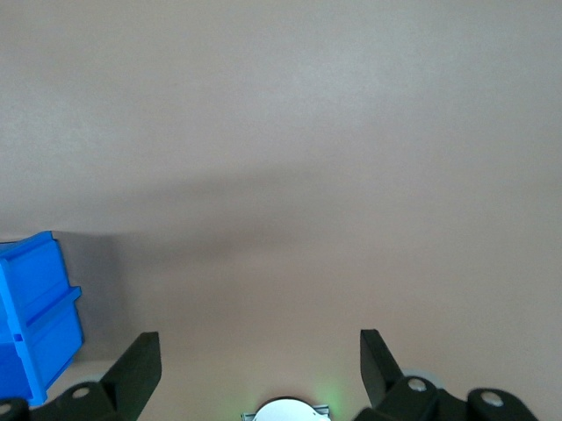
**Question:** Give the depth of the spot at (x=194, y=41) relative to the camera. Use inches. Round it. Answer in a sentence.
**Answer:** Seen from the camera, the spot at (x=194, y=41) lies at a depth of 21in.

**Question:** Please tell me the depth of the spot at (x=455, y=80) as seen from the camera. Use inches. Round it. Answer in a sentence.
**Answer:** Looking through the camera, the spot at (x=455, y=80) is about 22in away.

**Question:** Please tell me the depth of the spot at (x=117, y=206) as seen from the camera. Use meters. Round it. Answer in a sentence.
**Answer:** The camera sees the spot at (x=117, y=206) at a depth of 0.61m.

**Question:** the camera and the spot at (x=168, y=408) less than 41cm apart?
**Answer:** No.

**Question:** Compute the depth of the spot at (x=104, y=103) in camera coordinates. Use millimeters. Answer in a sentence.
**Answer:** In this image, the depth of the spot at (x=104, y=103) is roughly 565mm.

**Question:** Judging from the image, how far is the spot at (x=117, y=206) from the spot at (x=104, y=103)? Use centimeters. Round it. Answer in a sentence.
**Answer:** The spot at (x=104, y=103) lies at a distance from the spot at (x=117, y=206) of about 18cm.

